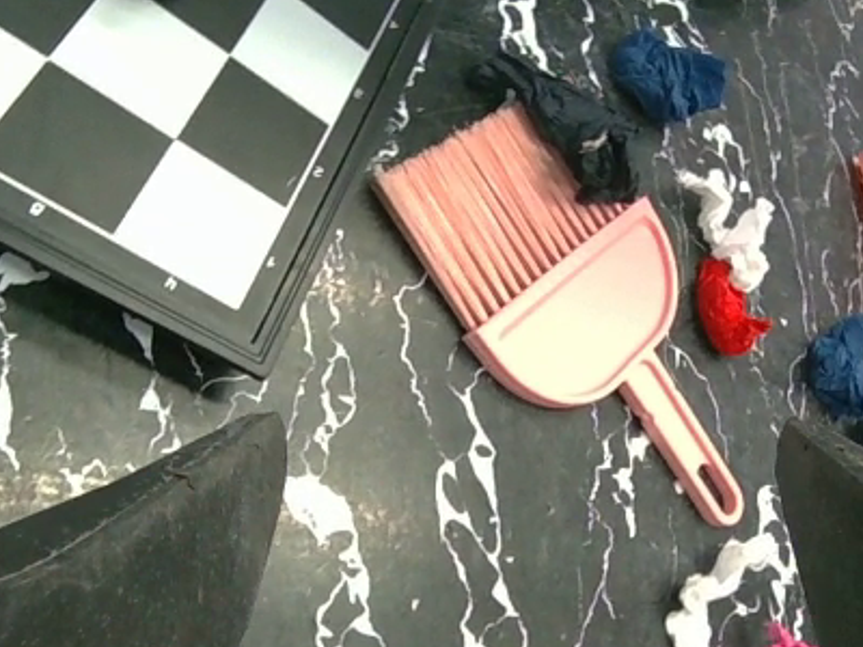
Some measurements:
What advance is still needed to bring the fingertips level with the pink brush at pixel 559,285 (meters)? 0.144 m.
